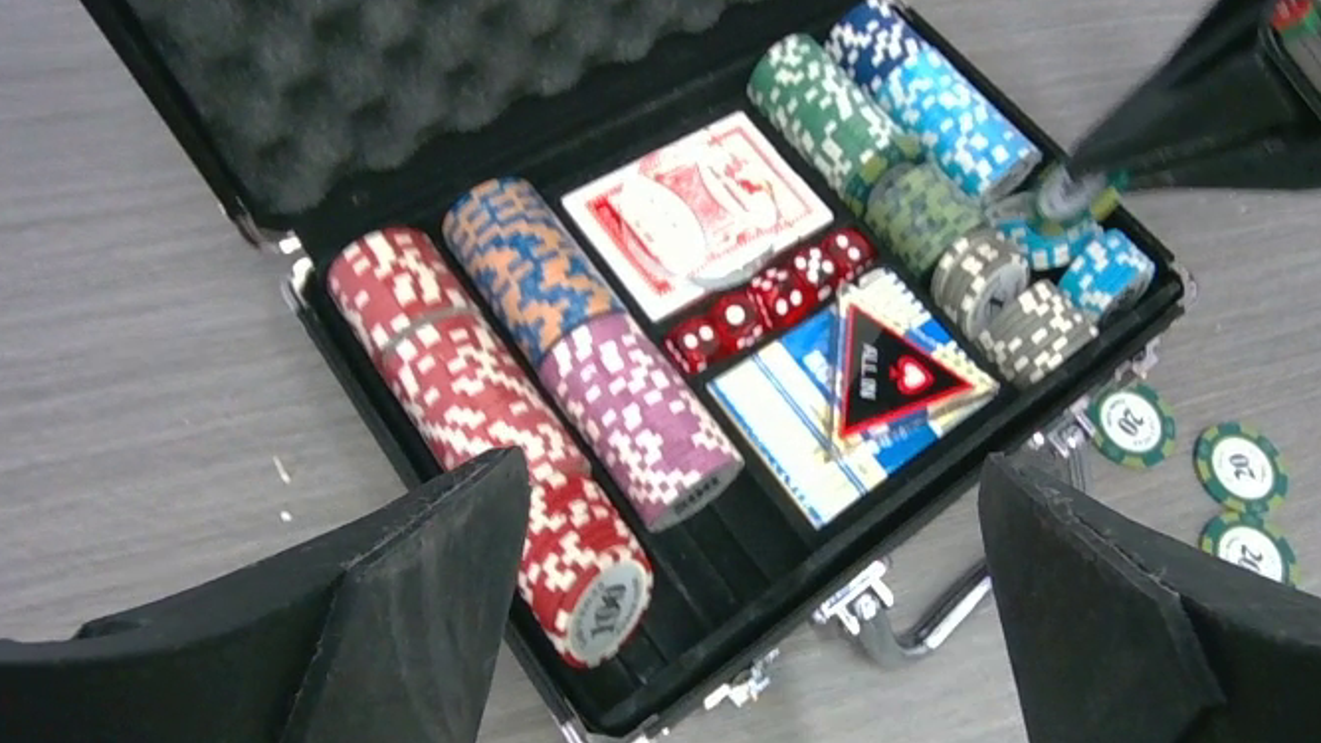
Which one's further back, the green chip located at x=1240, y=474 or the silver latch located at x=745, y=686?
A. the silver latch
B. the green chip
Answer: B. the green chip
